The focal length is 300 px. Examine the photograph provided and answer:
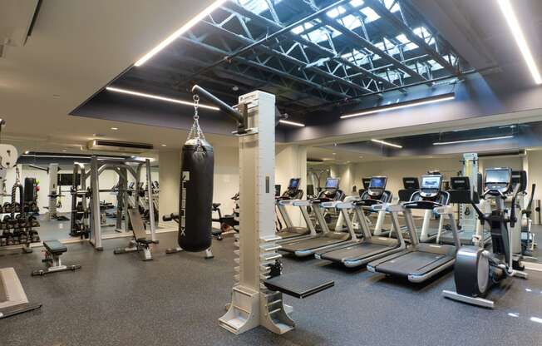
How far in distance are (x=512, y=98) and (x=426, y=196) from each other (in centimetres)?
207

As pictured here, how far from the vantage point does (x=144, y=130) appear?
23.3 feet

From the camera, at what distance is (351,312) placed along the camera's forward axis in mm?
3365

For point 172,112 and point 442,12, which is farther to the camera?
point 172,112

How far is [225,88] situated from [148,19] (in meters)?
3.98

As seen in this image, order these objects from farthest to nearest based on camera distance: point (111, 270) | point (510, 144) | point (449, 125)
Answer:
point (510, 144) > point (449, 125) > point (111, 270)

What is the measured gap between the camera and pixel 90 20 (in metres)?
2.48

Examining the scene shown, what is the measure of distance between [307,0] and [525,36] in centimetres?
234

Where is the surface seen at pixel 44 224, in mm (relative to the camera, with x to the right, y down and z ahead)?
(-7676, 1761, 10320)

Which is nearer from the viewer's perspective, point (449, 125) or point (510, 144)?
point (449, 125)

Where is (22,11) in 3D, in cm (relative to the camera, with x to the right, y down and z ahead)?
(-183, -119, 224)

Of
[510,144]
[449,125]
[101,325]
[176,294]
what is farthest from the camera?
[510,144]

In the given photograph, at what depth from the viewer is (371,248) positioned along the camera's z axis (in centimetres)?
570

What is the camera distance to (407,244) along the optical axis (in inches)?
249

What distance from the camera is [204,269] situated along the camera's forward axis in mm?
5012

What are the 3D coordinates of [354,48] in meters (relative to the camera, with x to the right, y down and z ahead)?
(1.32, -1.97, 4.82)

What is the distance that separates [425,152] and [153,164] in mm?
11996

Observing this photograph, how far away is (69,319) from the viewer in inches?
125

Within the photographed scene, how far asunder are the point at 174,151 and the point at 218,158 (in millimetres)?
1707

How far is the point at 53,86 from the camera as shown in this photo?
4.06 metres

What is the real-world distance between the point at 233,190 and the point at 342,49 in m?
6.56

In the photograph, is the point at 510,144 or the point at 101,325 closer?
the point at 101,325

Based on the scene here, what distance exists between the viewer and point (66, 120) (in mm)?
6020
